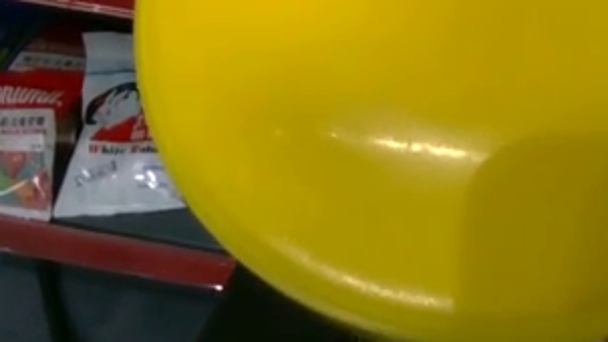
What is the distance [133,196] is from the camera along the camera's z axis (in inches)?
29.37

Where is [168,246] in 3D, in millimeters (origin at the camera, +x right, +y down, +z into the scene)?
(-136, 77, 736)

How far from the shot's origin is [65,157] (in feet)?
2.56

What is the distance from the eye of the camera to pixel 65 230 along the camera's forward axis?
75.8 centimetres

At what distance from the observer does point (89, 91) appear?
2.571 ft

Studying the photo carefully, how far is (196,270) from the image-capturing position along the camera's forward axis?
0.74 m

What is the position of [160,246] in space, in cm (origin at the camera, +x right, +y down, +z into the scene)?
(-14.4, 7.7, 73.8)

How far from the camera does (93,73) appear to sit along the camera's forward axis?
79.3cm

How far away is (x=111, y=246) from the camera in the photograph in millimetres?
752

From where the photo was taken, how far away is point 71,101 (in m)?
0.79

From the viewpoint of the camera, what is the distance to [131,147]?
0.75 meters
